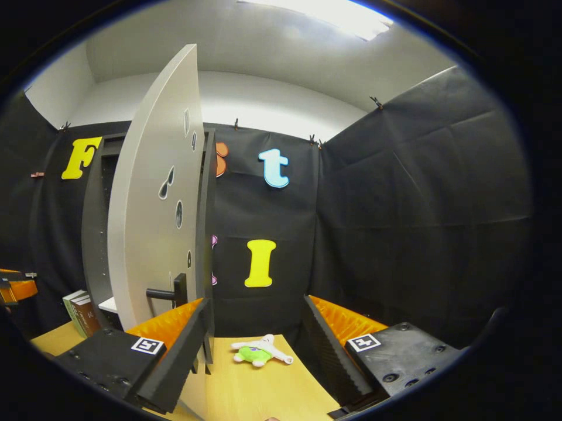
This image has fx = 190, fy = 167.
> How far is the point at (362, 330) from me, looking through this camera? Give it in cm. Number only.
8
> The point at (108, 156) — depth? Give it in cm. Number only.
36
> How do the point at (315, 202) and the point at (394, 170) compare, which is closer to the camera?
point at (394, 170)
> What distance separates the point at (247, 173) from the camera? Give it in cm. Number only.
101
